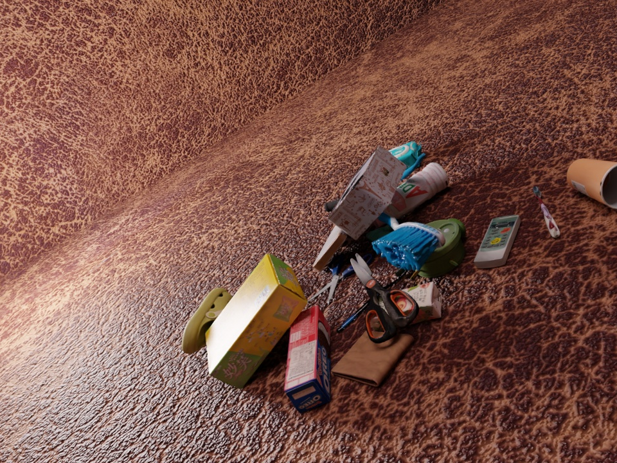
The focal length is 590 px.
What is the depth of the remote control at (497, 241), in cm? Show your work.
Opposite edges: (509, 215), (487, 268)
True span parallel to the image plane ~ 10.3 cm
Apparent span = sqrt((509 - 487)**2 + (268 - 215)**2) = 57 px
Depth = focal length * true span / apparent span = 590 * 10.3 / 57 = 106.6 cm
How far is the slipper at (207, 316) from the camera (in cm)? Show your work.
Opposite edges: (221, 287), (185, 353)
True span parallel to the image plane ~ 15.7 cm
Apparent span = sqrt((221 - 185)**2 + (353 - 287)**2) = 75 px
Depth = focal length * true span / apparent span = 590 * 15.7 / 75 = 123.5 cm
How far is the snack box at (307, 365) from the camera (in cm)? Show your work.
Opposite edges: (306, 309), (306, 411)
True span parallel to the image plane ~ 17.2 cm
Apparent span = 411 - 309 = 102 px
Depth = focal length * true span / apparent span = 590 * 17.2 / 102 = 99.5 cm
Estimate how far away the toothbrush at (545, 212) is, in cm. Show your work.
Opposite edges: (533, 187), (558, 237)
True span parallel to the image plane ~ 10.3 cm
Apparent span = sqrt((558 - 533)**2 + (237 - 187)**2) = 56 px
Depth = focal length * true span / apparent span = 590 * 10.3 / 56 = 108.5 cm
